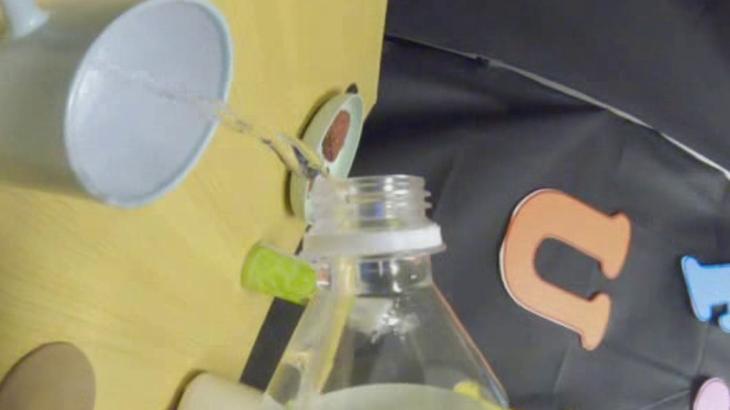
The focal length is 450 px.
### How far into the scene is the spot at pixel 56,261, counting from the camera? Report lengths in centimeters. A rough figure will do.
The range from the camera to the spot at pixel 56,261 is 22 cm.

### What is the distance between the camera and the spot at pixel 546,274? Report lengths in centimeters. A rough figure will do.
From where the picture was taken, the spot at pixel 546,274 is about 78 cm away.

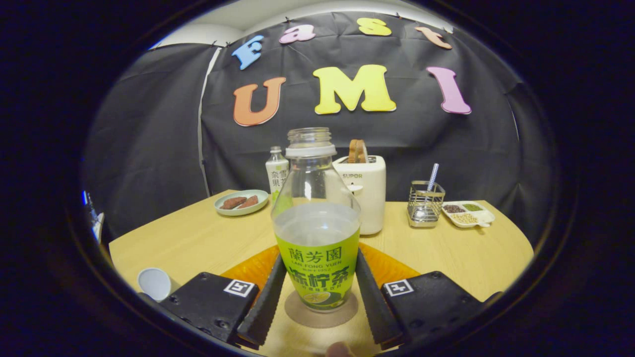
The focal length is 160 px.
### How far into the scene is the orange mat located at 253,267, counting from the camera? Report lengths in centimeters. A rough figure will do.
The range from the camera to the orange mat located at 253,267 is 10 cm.

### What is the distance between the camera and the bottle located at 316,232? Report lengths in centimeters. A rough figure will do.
From where the picture was taken, the bottle located at 316,232 is about 10 cm away.

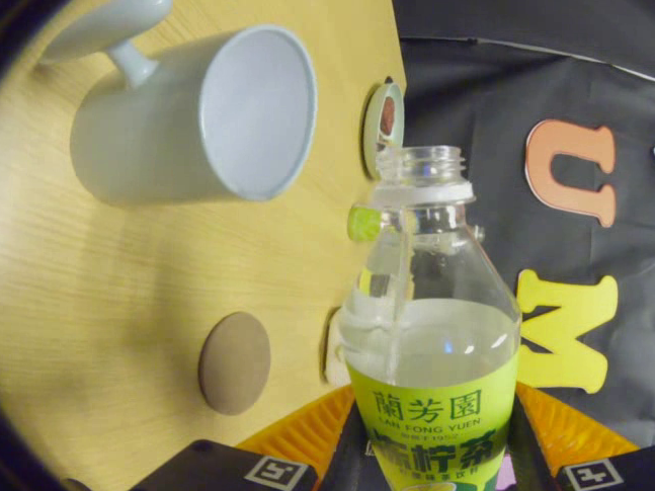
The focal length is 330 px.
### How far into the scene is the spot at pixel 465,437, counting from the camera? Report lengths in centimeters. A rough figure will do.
The range from the camera to the spot at pixel 465,437 is 9 cm.

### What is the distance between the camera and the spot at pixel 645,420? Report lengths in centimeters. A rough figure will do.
From where the picture was taken, the spot at pixel 645,420 is about 45 cm away.

